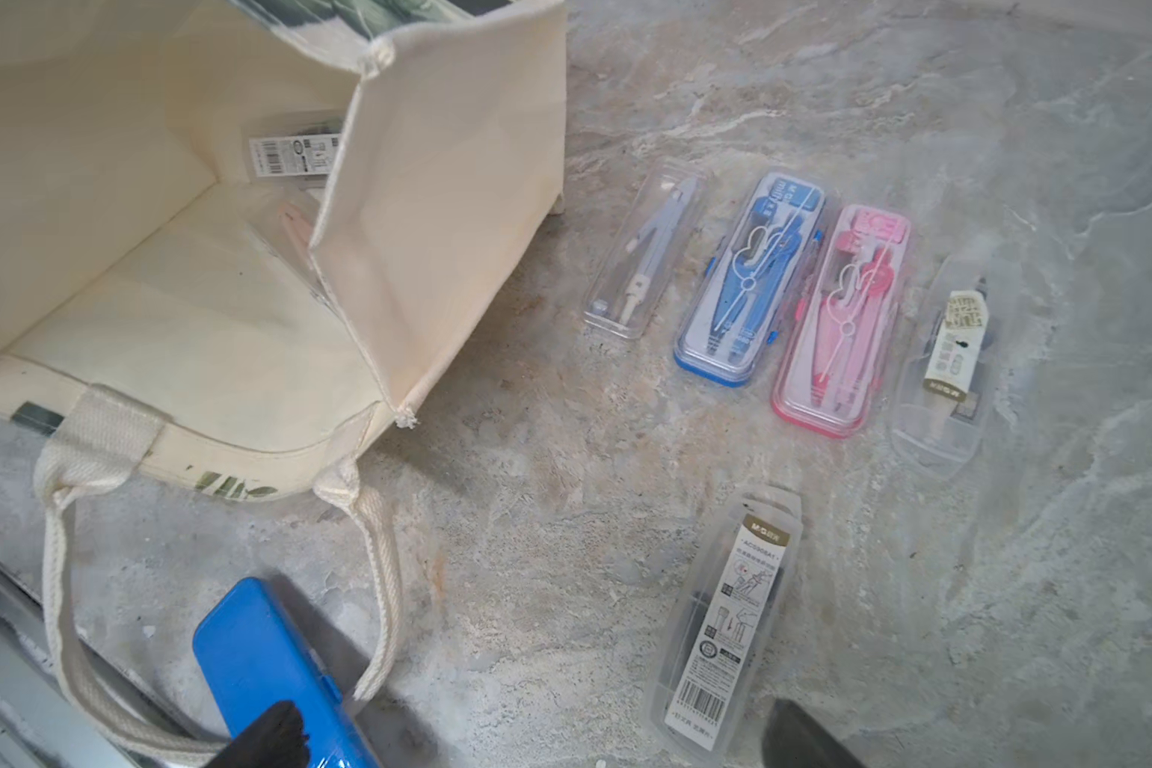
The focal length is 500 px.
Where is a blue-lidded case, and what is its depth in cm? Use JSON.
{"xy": [769, 247], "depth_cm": 32.8}
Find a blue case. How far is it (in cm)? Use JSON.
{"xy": [261, 668], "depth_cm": 26.9}
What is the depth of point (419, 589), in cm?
29.4
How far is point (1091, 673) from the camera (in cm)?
24.4
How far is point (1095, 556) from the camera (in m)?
0.261
